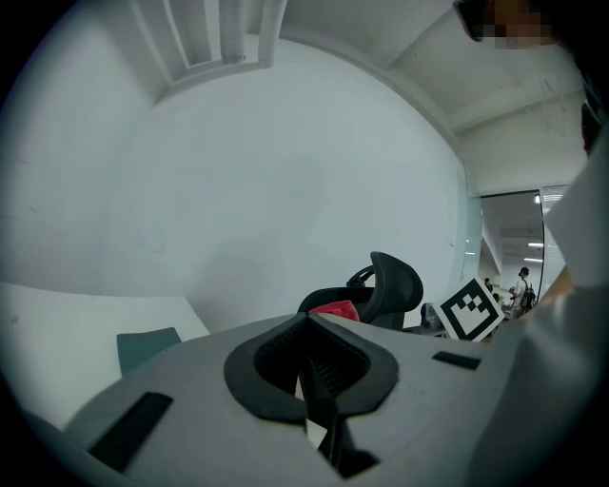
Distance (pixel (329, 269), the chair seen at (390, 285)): 30.3 centimetres
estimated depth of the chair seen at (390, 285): 35.1 centimetres
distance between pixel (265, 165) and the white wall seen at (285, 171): 9.1 centimetres
